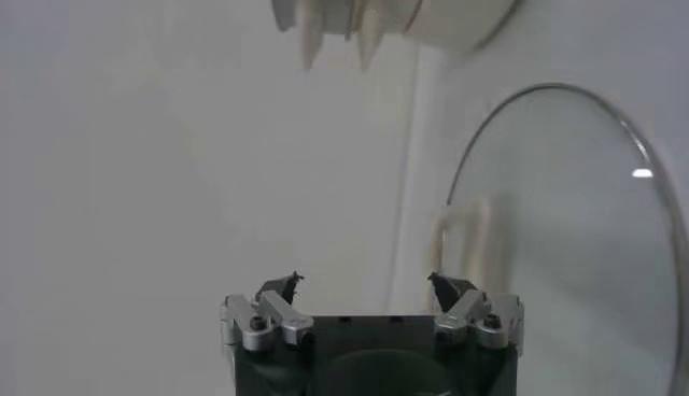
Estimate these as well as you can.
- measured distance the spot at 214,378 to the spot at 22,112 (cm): 52.7
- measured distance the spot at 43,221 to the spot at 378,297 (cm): 57.0
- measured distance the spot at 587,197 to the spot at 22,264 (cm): 73.7
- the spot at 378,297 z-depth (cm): 67.5
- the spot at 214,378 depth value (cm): 61.8
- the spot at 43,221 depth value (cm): 55.0
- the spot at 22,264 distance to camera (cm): 54.5
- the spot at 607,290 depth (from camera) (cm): 21.6
